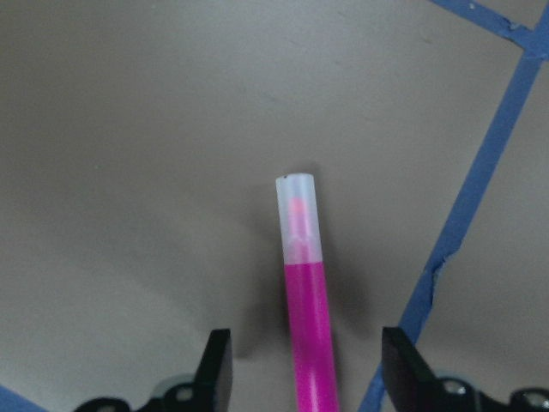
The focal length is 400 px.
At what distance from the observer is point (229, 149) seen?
172mm

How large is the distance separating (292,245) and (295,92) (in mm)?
68

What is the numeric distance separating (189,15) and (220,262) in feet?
0.364

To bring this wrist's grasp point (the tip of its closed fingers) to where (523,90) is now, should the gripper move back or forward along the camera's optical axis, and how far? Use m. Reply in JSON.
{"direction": "forward", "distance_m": 0.020}

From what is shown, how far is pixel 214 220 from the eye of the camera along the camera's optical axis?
0.551 feet

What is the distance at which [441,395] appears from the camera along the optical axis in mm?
106

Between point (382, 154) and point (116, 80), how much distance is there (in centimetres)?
12.0

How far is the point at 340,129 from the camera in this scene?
0.573 ft

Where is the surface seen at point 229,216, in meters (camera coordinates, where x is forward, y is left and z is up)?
(0.168, 0.020, -0.004)

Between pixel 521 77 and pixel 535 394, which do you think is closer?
pixel 535 394

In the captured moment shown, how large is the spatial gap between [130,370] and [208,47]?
0.140 m

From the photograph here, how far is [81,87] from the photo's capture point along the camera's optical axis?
0.173m

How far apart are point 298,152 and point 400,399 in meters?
0.101

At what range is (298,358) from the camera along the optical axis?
0.154 meters

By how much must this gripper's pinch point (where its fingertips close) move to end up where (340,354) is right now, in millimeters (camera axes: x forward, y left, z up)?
(3, -15, -3)

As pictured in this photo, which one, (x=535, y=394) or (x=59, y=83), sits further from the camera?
(x=59, y=83)

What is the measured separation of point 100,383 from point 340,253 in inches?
4.32

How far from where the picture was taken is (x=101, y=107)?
0.172 m

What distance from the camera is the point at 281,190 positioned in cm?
16.2

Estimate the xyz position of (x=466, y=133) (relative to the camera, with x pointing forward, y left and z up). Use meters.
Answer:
(0.177, -0.084, 0.032)

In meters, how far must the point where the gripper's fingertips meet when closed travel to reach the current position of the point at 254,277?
0.035

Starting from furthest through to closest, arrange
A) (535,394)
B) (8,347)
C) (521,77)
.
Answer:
(521,77), (8,347), (535,394)

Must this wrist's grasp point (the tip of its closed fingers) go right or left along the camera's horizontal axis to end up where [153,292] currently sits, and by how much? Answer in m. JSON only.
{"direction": "left", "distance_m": 0.062}

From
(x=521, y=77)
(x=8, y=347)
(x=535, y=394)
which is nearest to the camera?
(x=535, y=394)

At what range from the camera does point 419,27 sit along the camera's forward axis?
0.597 ft

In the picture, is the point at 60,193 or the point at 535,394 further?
the point at 60,193

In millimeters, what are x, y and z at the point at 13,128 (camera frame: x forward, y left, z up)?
(170, 113, 33)
